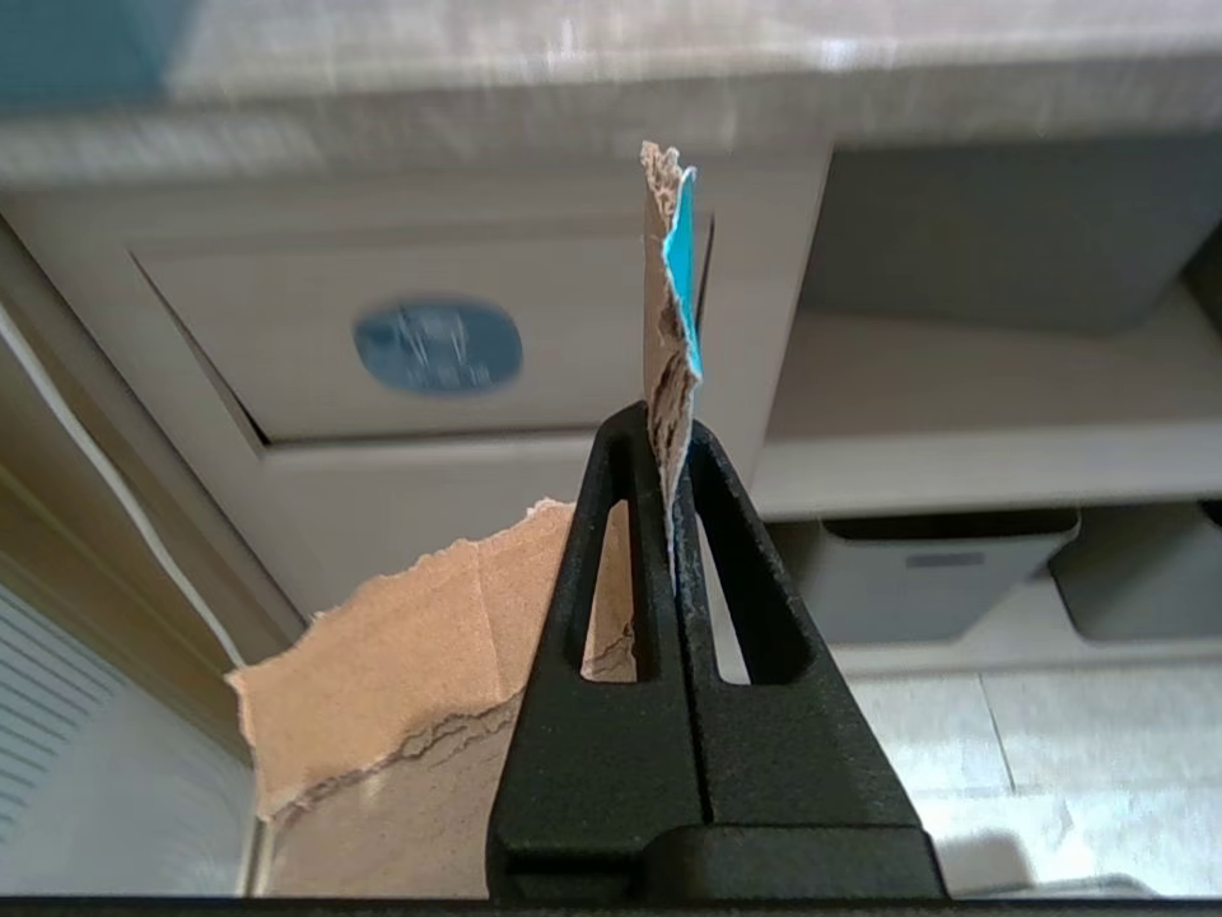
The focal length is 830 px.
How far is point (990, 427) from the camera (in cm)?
73.9
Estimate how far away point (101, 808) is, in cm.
61.3
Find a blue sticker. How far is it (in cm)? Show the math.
Position in the image: (437, 341)
Edges: (355, 345), (521, 345)
Size in the image = 521 - 355 = 166 px
Real size ≈ 9.9 cm
Depth = focal length · real size / size in the image = 830 · 9.9 / 166 = 49.5 cm
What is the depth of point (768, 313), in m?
0.48
